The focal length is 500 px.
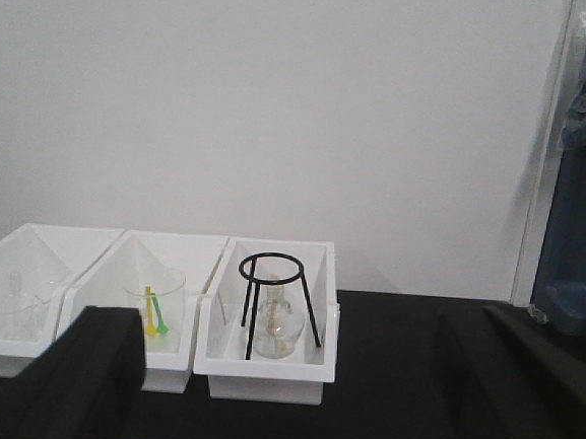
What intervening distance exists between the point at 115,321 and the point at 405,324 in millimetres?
684

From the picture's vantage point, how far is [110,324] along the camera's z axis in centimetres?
10.2

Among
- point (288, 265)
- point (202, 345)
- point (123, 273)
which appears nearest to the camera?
point (202, 345)

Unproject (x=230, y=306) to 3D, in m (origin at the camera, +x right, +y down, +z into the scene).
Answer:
(-0.085, 0.119, 0.686)

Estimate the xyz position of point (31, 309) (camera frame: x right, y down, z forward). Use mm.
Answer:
(-366, 127, 717)

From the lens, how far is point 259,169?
771 mm

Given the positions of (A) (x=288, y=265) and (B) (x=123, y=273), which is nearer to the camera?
(A) (x=288, y=265)

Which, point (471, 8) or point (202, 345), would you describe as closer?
point (202, 345)

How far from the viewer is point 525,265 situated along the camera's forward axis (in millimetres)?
783

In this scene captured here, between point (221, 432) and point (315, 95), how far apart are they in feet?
1.499

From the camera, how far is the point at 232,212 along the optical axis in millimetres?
800

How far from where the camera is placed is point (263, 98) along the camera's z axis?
73.0cm

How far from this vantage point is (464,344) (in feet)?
0.314

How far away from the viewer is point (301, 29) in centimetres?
69.2

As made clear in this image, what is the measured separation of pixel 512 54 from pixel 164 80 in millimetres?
488

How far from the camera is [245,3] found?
2.248 feet

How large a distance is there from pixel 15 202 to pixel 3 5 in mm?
301

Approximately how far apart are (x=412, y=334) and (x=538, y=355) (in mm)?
665

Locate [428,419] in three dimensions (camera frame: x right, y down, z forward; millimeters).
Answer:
(152, 225, 574)

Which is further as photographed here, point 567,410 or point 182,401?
point 182,401

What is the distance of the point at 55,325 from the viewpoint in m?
0.578

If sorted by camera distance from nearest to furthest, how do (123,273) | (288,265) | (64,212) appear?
(288,265), (123,273), (64,212)

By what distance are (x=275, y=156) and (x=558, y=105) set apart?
0.399 m
